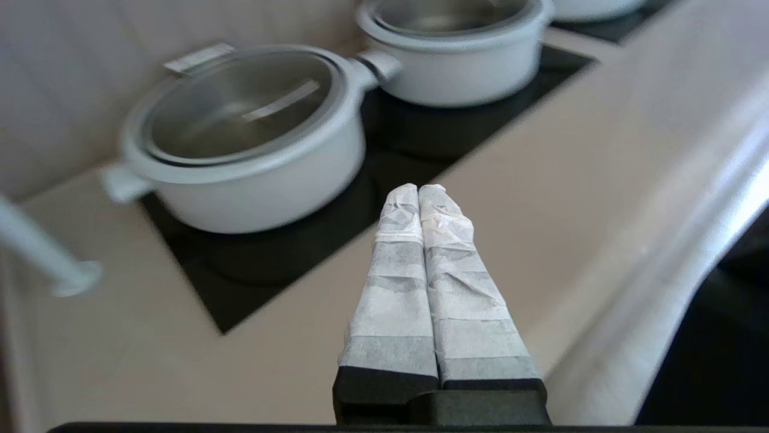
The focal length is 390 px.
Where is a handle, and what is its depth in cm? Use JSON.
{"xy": [124, 184], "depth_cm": 48.6}
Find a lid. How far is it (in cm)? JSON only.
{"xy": [238, 110], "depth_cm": 68.0}
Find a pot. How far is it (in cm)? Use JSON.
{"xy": [241, 175], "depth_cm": 44.2}
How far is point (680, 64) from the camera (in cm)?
73.4
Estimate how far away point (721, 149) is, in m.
0.57
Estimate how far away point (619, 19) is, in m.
0.88
